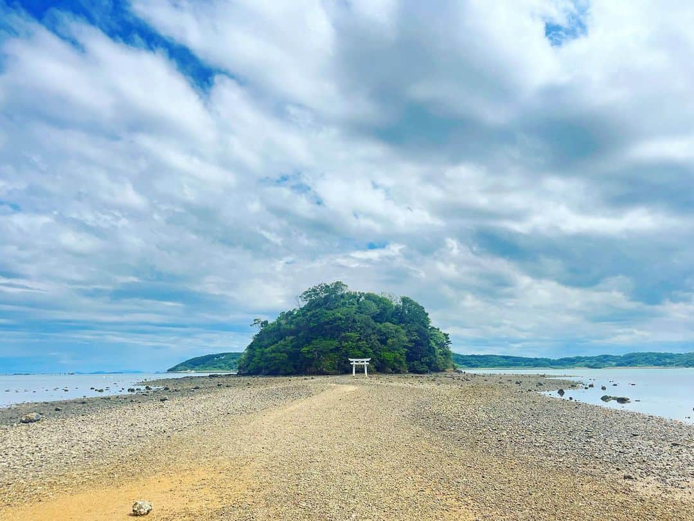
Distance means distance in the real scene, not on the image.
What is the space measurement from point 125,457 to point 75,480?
2.58 m

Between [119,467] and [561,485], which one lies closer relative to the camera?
[561,485]

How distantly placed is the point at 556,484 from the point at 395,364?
6331cm

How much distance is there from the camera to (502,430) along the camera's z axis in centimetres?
1817

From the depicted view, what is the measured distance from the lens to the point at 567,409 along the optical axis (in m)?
27.1

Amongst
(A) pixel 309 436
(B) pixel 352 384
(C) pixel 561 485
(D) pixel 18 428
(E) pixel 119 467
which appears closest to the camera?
(C) pixel 561 485

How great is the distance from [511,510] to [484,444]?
20.7ft

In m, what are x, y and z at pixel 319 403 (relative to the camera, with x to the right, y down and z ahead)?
(-1.62, 8.48, 27.62)

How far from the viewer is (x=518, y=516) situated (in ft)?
30.2

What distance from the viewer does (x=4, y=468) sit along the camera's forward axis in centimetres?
1322

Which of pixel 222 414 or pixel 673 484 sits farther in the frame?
pixel 222 414

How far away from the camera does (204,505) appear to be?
9750 mm

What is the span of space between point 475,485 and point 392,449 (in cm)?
413

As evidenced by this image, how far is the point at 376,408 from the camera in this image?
25.1m

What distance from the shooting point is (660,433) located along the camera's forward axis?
62.4 feet

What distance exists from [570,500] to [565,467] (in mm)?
2990

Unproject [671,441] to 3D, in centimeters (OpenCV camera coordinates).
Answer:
(1193, 665, 1711)

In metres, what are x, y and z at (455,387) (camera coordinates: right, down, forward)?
(9.63, 11.28, 41.41)

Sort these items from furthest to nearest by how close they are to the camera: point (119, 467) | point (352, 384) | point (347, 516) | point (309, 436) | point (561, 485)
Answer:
point (352, 384) → point (309, 436) → point (119, 467) → point (561, 485) → point (347, 516)

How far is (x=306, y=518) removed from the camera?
29.5 ft

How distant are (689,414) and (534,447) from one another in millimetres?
20499

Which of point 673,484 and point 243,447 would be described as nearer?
point 673,484

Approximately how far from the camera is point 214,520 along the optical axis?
29.1 ft
